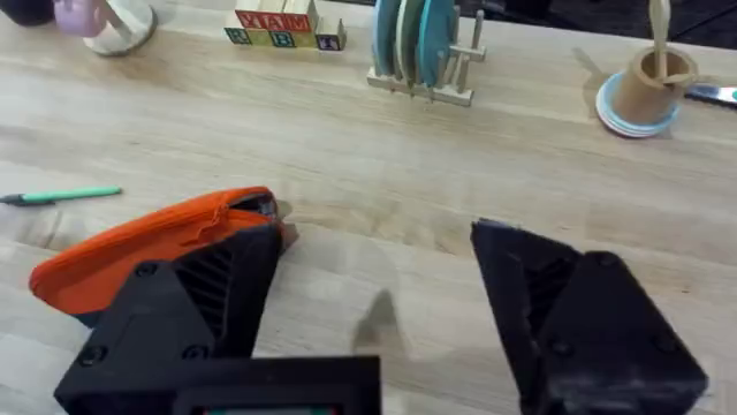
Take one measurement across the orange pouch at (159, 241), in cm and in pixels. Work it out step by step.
Actual size ≈ 22.1 cm
Edge pixels: (44, 299), (266, 188)
Apparent size = sqrt((266 - 44)^2 + (299 - 188)^2) = 248 px
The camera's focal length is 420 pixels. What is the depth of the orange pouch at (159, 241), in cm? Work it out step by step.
Depth = focal length * actual size / apparent size = 420 * 22.1 / 248 = 37.4 cm
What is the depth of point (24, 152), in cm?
52.6
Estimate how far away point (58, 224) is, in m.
0.48
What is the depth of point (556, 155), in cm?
46.5
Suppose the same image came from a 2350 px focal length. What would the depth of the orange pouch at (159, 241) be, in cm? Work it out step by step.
Depth = focal length * actual size / apparent size = 2350 * 22.1 / 248 = 209.4 cm
